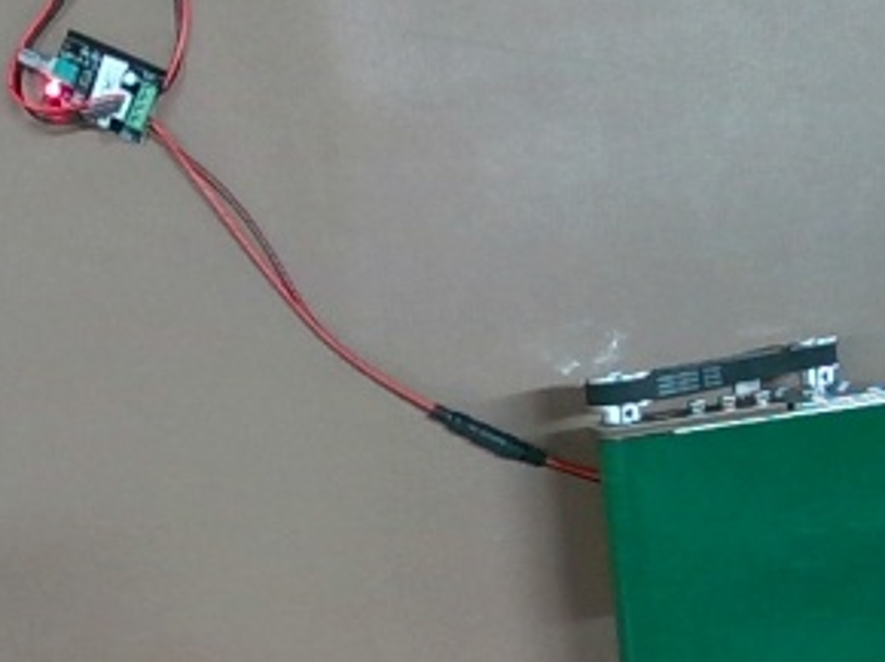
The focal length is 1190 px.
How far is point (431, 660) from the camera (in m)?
0.595
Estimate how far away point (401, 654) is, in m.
0.595
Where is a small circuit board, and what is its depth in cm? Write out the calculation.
Location: (120, 89)
Edges: (50, 62), (153, 109)
Size in pixels = sqrt((153 - 50)^2 + (109 - 62)^2) = 113 px
True size ≈ 5.1 cm
Depth = focal length * true size / size in pixels = 1190 * 5.1 / 113 = 53.7 cm
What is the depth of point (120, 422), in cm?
57.4
